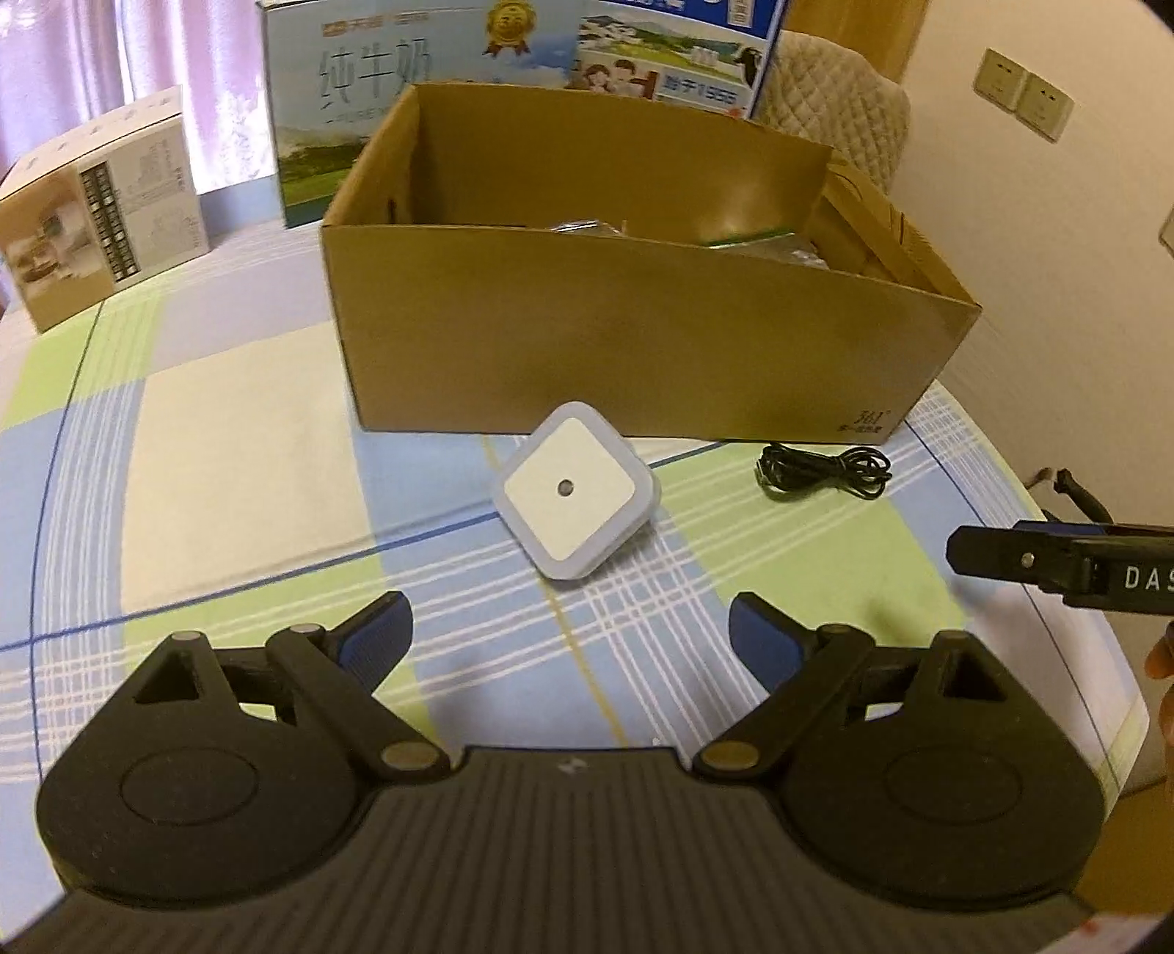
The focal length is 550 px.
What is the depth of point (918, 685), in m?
0.068
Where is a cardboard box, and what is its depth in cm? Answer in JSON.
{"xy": [624, 330], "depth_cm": 24.0}
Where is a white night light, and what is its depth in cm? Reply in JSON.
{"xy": [577, 489], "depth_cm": 24.0}
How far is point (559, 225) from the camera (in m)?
0.412
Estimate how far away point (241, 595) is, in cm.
22.1
